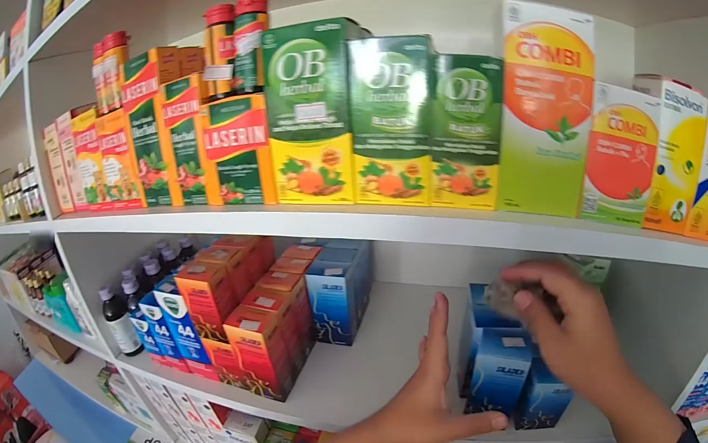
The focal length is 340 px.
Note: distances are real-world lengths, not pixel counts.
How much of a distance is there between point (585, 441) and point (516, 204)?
1.001ft

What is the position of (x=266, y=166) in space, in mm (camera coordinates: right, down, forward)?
(-63, -41, 235)

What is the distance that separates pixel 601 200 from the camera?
7.16 inches

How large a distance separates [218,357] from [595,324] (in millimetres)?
391

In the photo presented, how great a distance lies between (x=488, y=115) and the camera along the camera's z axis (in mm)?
187

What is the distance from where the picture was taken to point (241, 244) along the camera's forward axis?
37.7 cm

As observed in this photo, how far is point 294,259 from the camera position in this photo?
44.5 cm

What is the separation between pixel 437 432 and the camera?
22.6cm

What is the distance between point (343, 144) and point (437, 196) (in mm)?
70

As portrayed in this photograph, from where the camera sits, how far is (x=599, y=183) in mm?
180

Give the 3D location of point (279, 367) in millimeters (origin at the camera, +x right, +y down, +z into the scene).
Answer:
(-86, 160, 345)

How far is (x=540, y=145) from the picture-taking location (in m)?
0.186

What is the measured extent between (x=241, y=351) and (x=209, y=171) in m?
0.200

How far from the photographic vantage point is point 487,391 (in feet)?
0.912

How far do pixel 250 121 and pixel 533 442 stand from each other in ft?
1.384

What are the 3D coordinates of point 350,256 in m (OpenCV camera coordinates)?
(-0.005, 0.046, 0.438)

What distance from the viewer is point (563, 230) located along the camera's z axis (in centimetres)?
19.7
